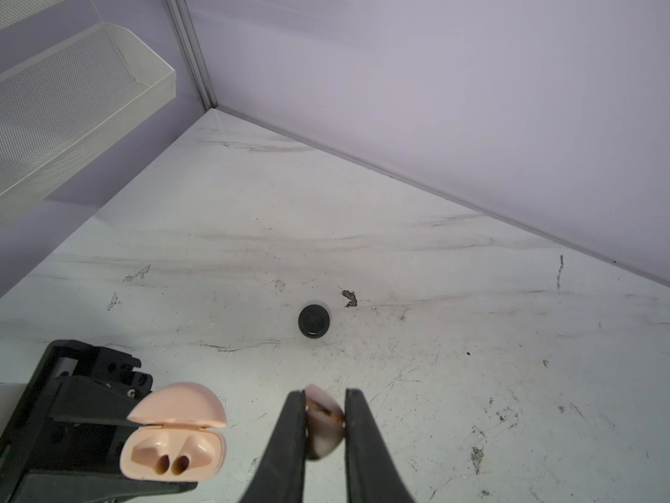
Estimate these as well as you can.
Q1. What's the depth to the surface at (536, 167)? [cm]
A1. 48.6 cm

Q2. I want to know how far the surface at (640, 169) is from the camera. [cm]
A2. 42.2 cm

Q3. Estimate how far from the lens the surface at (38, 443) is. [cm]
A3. 14.1 cm

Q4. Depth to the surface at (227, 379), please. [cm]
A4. 40.9 cm

